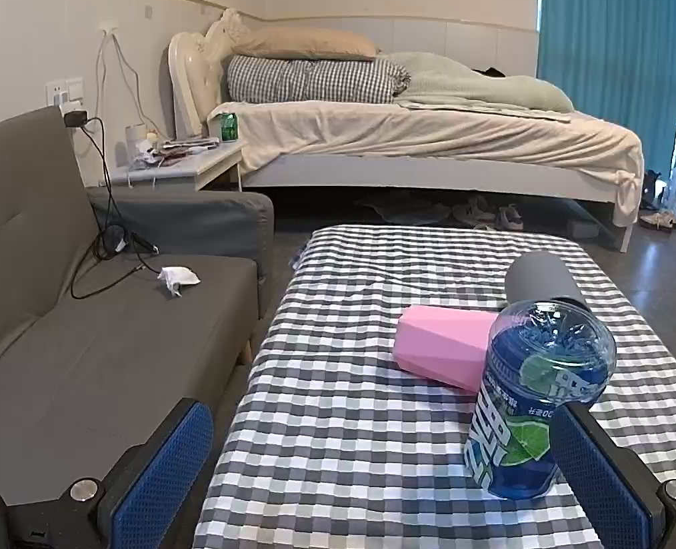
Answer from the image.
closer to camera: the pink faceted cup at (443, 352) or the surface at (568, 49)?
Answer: pink faceted cup at (443, 352)
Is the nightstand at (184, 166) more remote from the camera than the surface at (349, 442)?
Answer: yes
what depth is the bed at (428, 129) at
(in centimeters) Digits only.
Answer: 158
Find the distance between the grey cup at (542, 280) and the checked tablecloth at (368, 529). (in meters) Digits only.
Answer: 0.24
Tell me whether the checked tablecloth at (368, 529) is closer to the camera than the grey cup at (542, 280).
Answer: yes
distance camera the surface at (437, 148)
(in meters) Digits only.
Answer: 1.59
